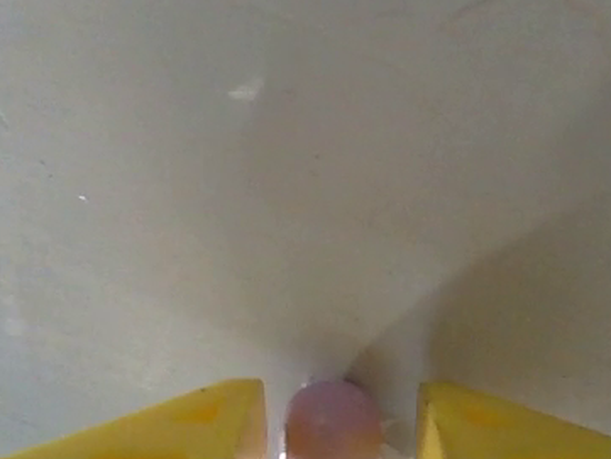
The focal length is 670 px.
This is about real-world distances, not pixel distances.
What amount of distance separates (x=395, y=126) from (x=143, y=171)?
3.5cm

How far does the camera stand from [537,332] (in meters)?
0.09

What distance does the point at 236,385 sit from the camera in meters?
0.09

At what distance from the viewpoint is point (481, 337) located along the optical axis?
9.0cm

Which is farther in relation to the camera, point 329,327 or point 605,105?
point 329,327

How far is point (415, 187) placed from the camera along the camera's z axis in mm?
79

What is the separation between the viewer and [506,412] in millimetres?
80

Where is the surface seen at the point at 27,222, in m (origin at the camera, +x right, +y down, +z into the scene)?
(-0.041, -0.001, 0.101)

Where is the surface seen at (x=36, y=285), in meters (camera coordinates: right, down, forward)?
(-0.043, 0.009, 0.110)

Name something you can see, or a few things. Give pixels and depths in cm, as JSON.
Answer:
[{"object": "lilac bud", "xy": [332, 444], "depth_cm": 9.4}]

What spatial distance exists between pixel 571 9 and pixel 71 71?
0.06 metres

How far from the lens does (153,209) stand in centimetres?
9.2

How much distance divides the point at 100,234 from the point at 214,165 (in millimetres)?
24

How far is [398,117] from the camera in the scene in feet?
0.24

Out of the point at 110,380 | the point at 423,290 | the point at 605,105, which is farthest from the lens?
the point at 110,380

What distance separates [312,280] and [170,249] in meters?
0.02

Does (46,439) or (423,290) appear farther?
(46,439)

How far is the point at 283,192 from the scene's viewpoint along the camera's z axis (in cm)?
8.4
